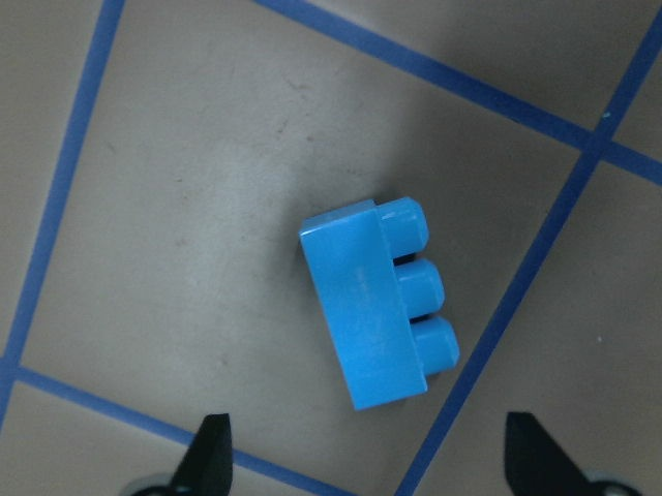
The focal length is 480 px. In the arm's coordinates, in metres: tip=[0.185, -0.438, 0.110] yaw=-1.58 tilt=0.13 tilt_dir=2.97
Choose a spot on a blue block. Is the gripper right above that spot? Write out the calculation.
Blue block: pixel (370, 297)
Going straight down, the gripper lands at: (363, 334)
Error right in the image ≈ 0.004 m
Error up in the image ≈ 0.018 m
Image right, in the arm's axes = (cos(yaw), sin(yaw)) = (cos(-1.58), sin(-1.58)) = (-0.009, -1.000)
Image up, in the arm's axes = (-sin(yaw), cos(yaw)) = (1.000, -0.009)
Move = error right × image right + error up × image up = 0.004 × (-0.009, -1.000) + 0.018 × (1.000, -0.009) = (0.018, -0.004) m
Goal = tip + move = (0.185, -0.438) + (0.018, -0.004) = (0.203, -0.442) m
Length of the move = √(0.018² + (-0.004)²) = 0.018 m
Lined up (within 0.02 m)? 0.018 < 0.02, so yes
